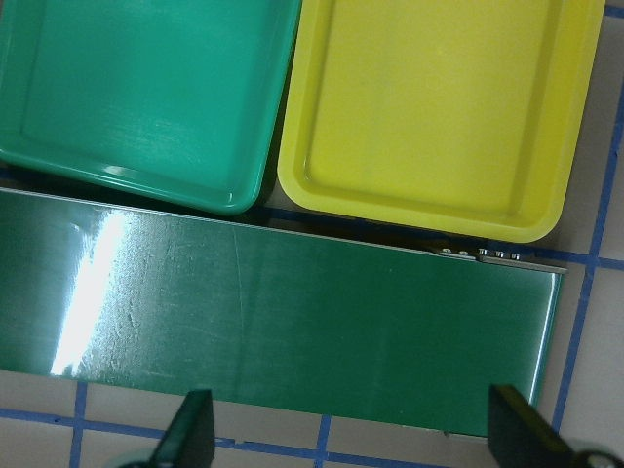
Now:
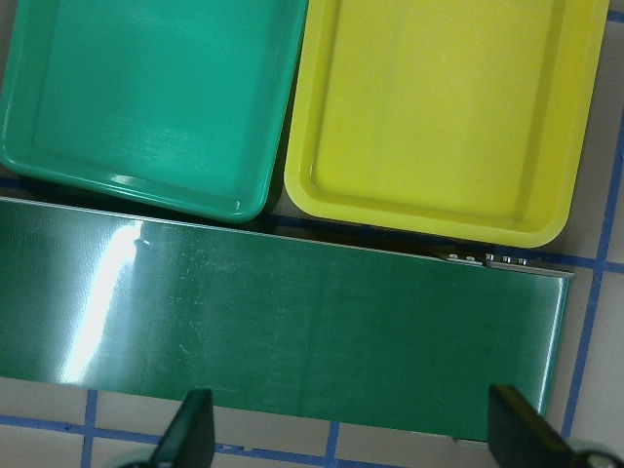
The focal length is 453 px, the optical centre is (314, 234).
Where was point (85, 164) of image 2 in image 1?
[75, 154]
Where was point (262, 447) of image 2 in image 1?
[253, 440]
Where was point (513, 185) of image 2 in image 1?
[507, 180]
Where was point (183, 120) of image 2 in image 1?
[175, 110]
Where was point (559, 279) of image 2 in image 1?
[551, 274]
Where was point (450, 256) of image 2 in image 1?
[443, 251]
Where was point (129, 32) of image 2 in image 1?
[120, 20]
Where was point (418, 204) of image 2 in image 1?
[412, 198]
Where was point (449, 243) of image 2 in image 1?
[443, 237]
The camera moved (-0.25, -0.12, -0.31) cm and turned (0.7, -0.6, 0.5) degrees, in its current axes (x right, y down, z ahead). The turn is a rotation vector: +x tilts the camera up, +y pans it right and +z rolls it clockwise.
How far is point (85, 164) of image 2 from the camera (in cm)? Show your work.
Same point in image 1: (75, 154)
Lens distortion: small
With the camera's turn undone = (75, 154) rotated by (-0.7, 0.6, -0.5) degrees = (81, 162)
Parallax in x = 81 - 85 = -4 px, too small to triangulate
Depth by eye: about 43.2 cm
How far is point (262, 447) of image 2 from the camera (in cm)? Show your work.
Same point in image 1: (253, 440)
Lens distortion: small
With the camera's turn undone = (253, 440) rotated by (-0.7, 0.6, -0.5) degrees = (259, 447)
Parallax in x = 259 - 262 = -3 px, too small to triangulate
Depth by eye: about 46.1 cm
